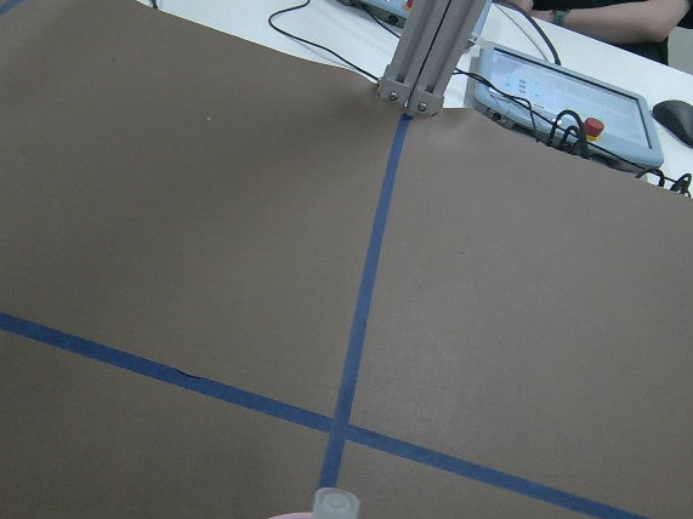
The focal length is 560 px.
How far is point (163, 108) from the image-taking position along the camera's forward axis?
0.491 meters

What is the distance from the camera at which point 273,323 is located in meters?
0.376

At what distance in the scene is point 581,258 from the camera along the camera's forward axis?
0.511 m

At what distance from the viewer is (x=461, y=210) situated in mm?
511

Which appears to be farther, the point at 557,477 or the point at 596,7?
the point at 596,7

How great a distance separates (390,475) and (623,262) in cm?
32.6

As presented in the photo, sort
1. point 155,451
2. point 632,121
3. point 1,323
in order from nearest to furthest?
point 155,451 < point 1,323 < point 632,121

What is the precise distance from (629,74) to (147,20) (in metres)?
0.946

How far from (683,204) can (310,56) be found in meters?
0.538

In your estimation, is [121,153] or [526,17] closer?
[121,153]

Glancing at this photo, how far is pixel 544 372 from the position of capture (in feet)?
1.352

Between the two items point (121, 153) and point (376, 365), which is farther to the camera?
point (121, 153)

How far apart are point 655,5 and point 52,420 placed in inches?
58.48

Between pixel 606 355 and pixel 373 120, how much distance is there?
0.997 ft

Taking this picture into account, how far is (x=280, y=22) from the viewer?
0.883 metres

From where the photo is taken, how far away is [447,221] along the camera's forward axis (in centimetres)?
49.5

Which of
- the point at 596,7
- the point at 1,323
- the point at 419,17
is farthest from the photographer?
the point at 596,7

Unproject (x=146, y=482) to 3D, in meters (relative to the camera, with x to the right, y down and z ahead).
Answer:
(-0.103, 0.115, 0.291)

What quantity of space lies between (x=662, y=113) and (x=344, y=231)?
0.828m

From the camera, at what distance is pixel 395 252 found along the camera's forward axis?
451 millimetres

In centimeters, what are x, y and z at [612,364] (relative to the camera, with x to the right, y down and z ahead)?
(20.4, 8.1, 43.6)

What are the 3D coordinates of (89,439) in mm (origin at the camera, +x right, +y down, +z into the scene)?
(-136, 95, 296)

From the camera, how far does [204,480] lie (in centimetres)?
29.9
